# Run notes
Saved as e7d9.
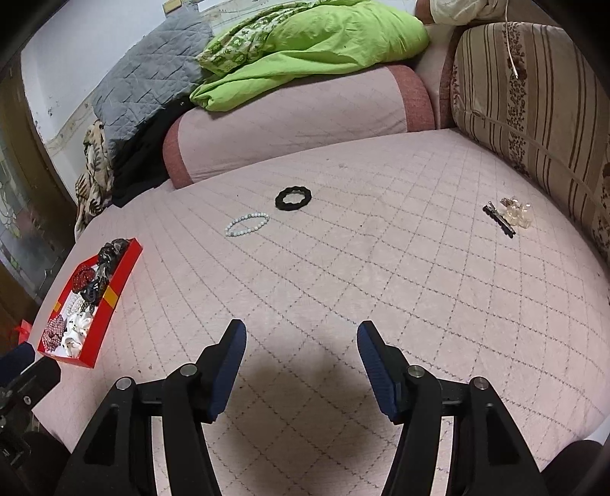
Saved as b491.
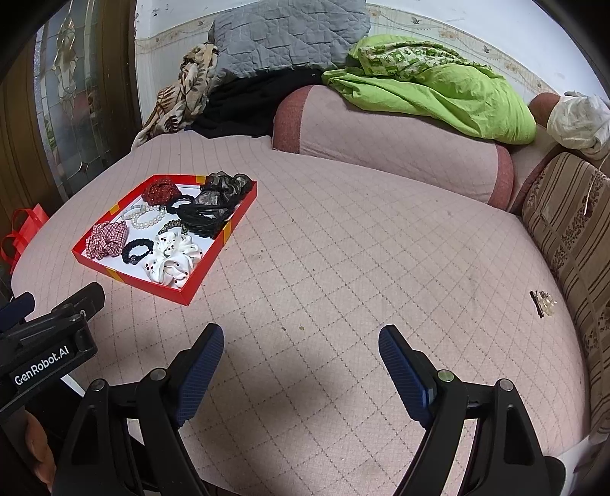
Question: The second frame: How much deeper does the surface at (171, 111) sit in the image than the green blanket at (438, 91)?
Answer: 19.1 centimeters.

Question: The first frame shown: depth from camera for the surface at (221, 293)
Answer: 26.6 centimeters.

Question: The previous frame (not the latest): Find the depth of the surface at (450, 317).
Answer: 17.3 centimeters.

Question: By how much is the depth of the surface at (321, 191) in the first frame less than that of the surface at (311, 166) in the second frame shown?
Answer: 18.3 centimeters.

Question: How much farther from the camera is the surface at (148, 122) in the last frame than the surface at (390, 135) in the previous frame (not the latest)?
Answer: 17.3 centimeters.

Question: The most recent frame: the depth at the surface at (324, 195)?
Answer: 44.6 centimeters.

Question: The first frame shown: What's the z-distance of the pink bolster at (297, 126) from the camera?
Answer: 51.8 centimeters.

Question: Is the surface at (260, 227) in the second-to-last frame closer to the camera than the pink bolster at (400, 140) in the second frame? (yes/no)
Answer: Yes.

